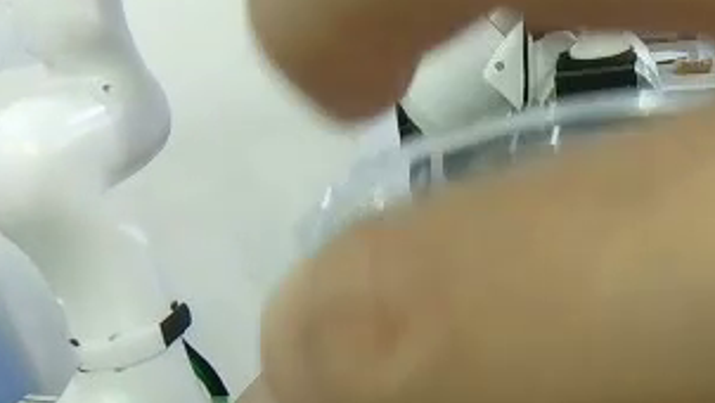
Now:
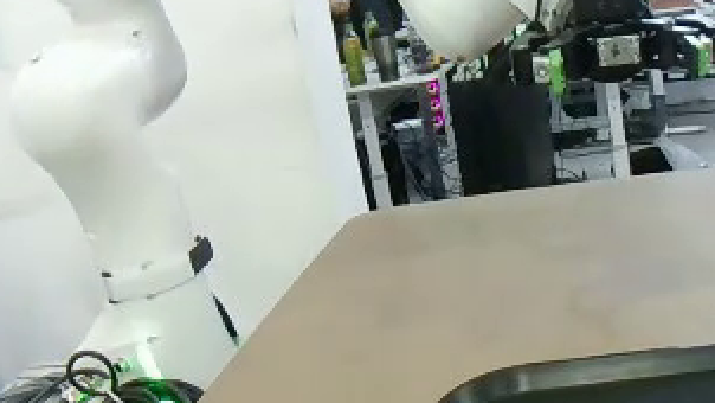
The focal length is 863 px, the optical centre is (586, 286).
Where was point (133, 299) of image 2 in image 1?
[101, 370]
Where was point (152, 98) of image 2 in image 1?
[122, 157]
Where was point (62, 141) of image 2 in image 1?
[17, 205]
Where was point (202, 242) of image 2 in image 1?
[179, 309]
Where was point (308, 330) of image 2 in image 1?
out of view
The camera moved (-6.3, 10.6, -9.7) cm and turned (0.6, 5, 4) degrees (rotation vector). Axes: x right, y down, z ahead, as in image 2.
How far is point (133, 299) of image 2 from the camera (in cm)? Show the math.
In image 1: (101, 370)
Lens distortion: too large to triangulate
Estimated depth ≈ 78.1 cm
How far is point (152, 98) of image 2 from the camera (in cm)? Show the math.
In image 1: (122, 157)
Lens distortion: too large to triangulate
Estimated depth ≈ 77.8 cm
